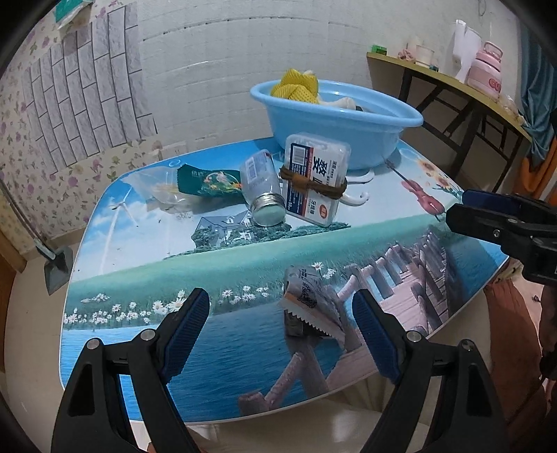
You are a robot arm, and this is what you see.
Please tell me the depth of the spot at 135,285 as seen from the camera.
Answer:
Approx. 157 mm
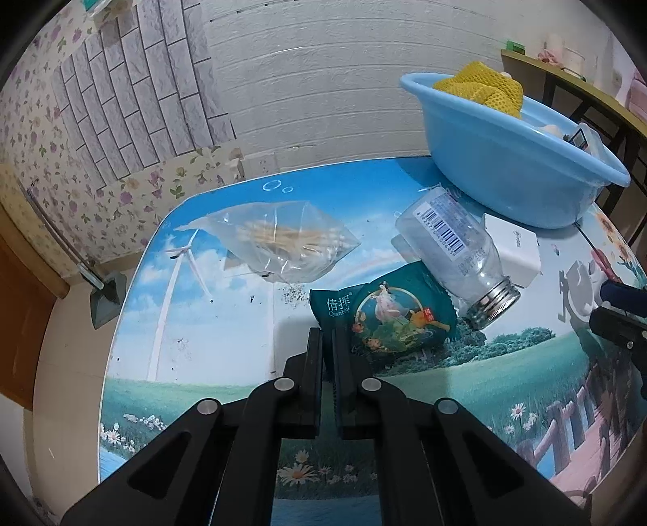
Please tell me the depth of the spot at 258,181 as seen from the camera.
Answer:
Approx. 253 mm
